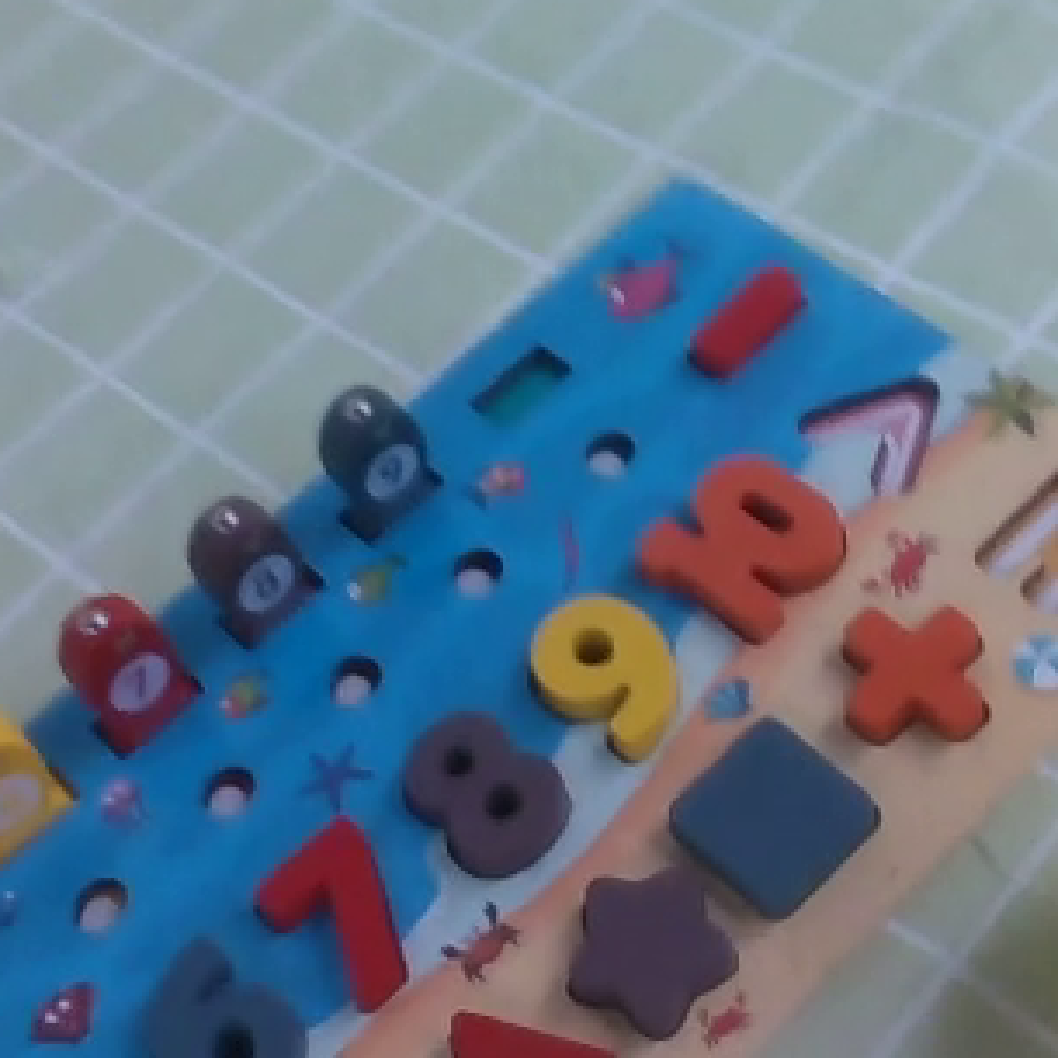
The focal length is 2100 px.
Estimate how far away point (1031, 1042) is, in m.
0.410
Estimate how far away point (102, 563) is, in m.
0.531
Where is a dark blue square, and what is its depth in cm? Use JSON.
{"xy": [771, 813], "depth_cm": 43.9}
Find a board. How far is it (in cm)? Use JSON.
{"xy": [695, 612], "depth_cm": 48.2}
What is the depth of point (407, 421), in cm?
49.9
